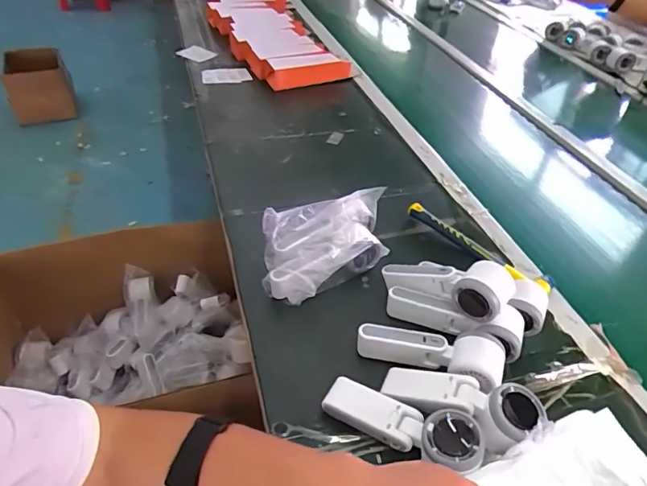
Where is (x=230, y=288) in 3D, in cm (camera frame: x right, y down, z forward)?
(-20.3, 9.9, 99.6)

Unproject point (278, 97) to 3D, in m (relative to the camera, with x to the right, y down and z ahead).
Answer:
(-0.109, -0.353, 1.110)

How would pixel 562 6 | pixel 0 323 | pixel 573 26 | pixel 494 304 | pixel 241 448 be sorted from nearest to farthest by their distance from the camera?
pixel 241 448, pixel 494 304, pixel 0 323, pixel 573 26, pixel 562 6

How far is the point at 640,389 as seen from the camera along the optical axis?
542 mm

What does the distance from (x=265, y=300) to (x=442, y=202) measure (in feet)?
1.304

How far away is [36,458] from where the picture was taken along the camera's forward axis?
1.004ft

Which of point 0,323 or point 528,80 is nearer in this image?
point 0,323

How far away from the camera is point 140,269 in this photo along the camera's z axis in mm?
981

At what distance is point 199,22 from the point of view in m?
1.429

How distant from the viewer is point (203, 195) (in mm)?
2034

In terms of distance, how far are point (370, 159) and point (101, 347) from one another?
65.6 centimetres

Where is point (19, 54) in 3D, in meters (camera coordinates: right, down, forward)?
(-1.548, -0.962, 2.326)

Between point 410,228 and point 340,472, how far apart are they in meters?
0.477

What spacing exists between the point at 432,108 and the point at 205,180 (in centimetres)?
100.8

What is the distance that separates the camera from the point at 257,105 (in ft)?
3.305

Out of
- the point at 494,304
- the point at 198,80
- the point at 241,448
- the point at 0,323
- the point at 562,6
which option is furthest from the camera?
the point at 562,6

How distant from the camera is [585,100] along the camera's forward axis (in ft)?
5.958

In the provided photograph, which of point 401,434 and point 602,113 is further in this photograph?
point 602,113

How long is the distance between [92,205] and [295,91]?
132.6 cm

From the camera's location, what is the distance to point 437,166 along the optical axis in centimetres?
89.0

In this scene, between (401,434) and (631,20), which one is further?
(631,20)

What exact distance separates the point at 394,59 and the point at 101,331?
3.867 ft

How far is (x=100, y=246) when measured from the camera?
935 mm
